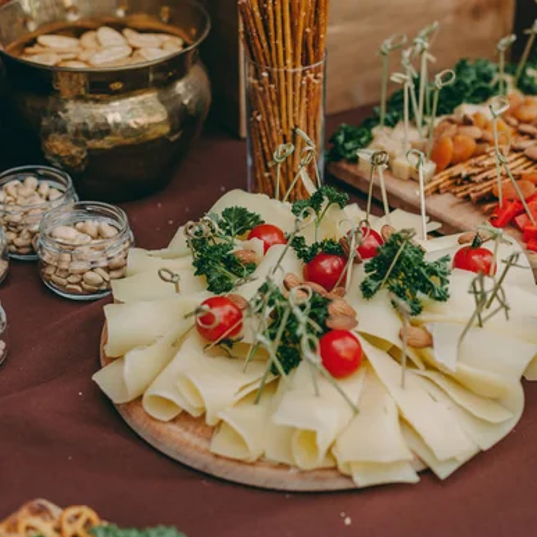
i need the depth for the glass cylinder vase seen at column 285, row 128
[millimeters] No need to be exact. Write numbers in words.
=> one thousand one hundred seventeen millimetres
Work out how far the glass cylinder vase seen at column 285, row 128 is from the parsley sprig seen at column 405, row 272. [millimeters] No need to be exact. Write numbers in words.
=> two hundred twenty-eight millimetres
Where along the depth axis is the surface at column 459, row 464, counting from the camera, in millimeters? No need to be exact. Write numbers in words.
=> eight hundred ninety-six millimetres
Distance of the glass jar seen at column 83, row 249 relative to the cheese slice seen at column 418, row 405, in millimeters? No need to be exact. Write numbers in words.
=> two hundred ninety-five millimetres
